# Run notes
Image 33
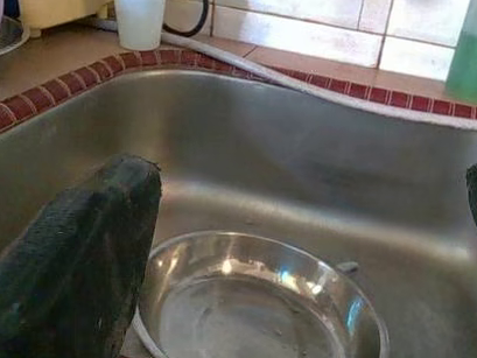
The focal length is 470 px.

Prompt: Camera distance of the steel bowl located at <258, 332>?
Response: About 0.324 m

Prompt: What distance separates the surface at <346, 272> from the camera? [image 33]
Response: About 0.431 m

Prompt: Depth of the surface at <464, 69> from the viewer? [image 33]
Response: About 0.420 m

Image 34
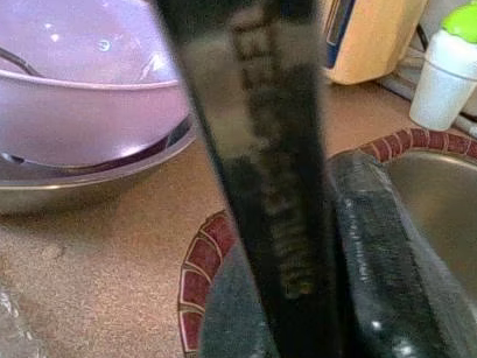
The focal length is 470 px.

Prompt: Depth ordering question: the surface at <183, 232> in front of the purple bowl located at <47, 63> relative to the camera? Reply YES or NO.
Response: YES

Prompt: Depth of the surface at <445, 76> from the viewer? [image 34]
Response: About 0.367 m

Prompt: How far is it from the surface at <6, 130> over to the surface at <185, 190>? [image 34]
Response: About 0.088 m

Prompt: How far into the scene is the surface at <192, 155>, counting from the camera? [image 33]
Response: About 0.485 m

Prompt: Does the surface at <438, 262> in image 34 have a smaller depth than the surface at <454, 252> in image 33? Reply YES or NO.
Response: YES

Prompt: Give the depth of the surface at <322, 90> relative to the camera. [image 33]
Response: About 0.427 m

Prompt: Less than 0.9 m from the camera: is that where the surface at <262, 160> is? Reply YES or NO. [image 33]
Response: YES

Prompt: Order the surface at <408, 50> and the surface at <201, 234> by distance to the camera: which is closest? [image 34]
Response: The surface at <201, 234>

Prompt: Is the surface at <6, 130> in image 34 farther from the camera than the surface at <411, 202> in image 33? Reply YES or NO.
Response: NO

